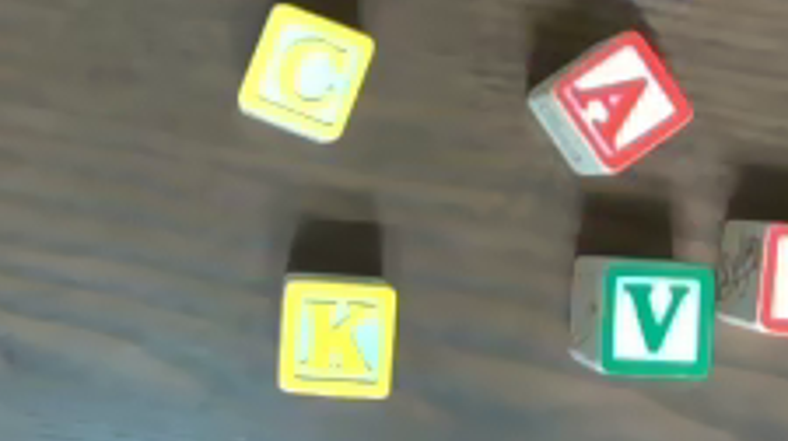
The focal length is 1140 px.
Query: Looking at the yellow-lettered cube at (x=309, y=57), how wide is it?
Result: 2.8 centimetres
